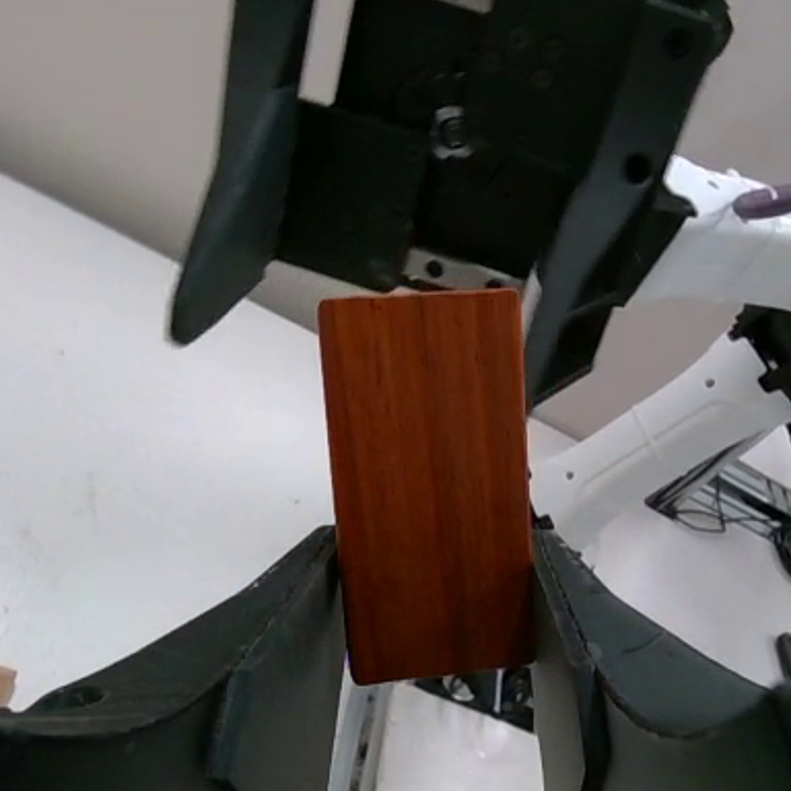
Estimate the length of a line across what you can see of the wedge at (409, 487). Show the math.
True span: about 3.1 cm
Opposite edges: (332, 492), (528, 480)
Span in pixels = sqrt((528 - 332)^2 + (492 - 480)^2) = 196 px
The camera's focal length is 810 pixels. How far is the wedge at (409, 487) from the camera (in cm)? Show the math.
Distance from the camera = focal length * true span / span in pixels = 810 * 3.1 / 196 = 12.8 cm
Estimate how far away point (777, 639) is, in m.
0.941
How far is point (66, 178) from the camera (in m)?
0.799
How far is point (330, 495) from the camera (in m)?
0.715
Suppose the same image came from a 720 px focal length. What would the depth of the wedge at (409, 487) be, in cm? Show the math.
Distance from the camera = focal length * true span / span in pixels = 720 * 3.1 / 196 = 11.4 cm
